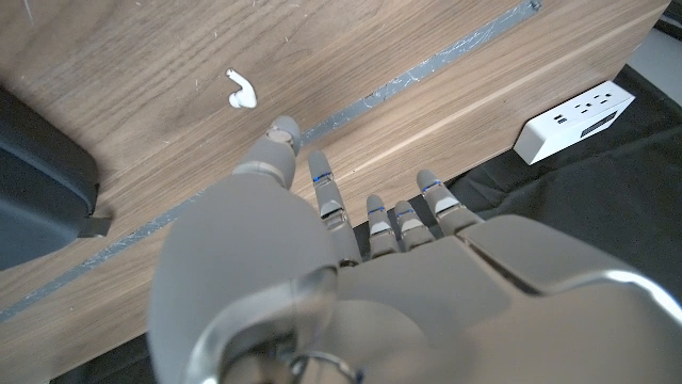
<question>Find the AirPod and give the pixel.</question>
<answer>(243, 93)</answer>
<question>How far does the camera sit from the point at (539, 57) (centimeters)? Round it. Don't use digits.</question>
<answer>thirty-one centimetres</answer>
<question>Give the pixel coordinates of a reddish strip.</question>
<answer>no reddish strip in view</answer>
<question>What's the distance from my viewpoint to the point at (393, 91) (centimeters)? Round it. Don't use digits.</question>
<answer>twenty-seven centimetres</answer>
